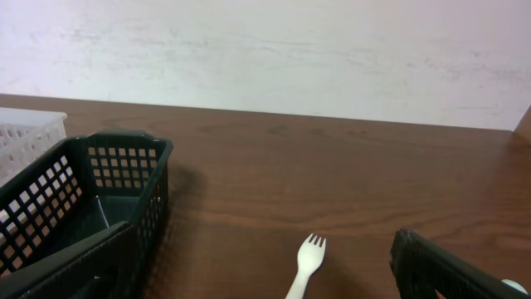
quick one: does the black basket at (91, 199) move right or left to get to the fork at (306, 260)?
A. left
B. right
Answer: B
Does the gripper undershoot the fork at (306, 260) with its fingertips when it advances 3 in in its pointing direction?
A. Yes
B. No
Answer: A
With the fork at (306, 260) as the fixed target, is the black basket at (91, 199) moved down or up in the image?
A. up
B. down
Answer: B
